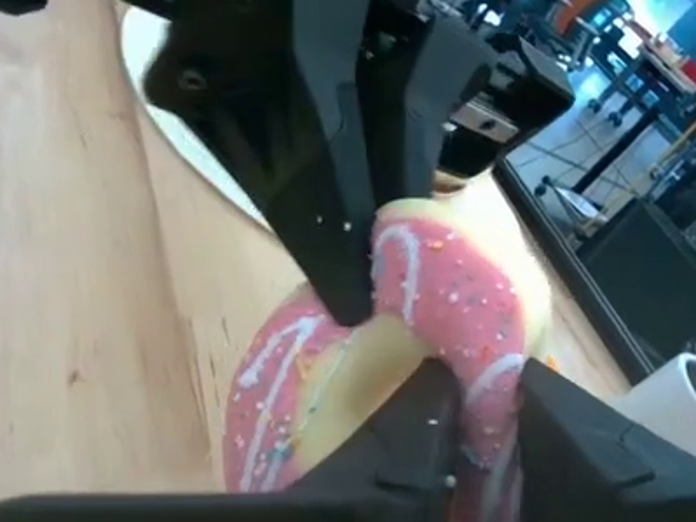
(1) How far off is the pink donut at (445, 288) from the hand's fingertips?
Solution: Roughly 20 mm.
